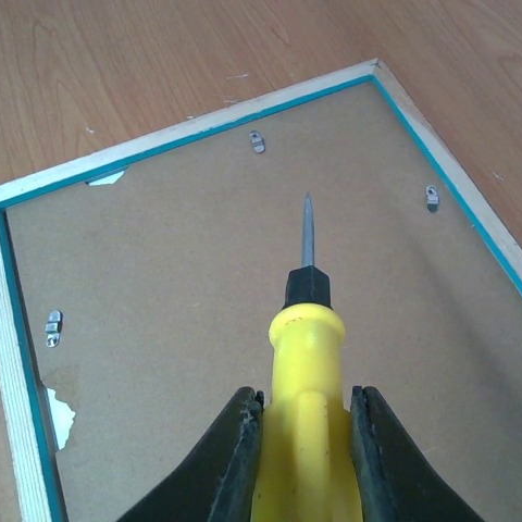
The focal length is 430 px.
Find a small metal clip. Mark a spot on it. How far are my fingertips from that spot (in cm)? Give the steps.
Where the fingertips would meet: pixel (306, 404), depth ~ 9.6 cm
Small metal clip: pixel (52, 328), depth ~ 27.9 cm
Forward = object depth - fingertip depth = 27.9 - 9.6 = 18.3 cm
Right of the fingertips ~ -16.5 cm
Down from the fingertips ~ 1.4 cm
Distance = sqrt(forward**2 + right**2 + down**2) = sqrt(18.3**2 + (-16.5)**2 + 1.4**2) = 24.7 cm
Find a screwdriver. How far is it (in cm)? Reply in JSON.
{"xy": [306, 475], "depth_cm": 7.6}
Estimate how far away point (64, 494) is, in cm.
24.2
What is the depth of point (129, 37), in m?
0.395
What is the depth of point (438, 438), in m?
0.255
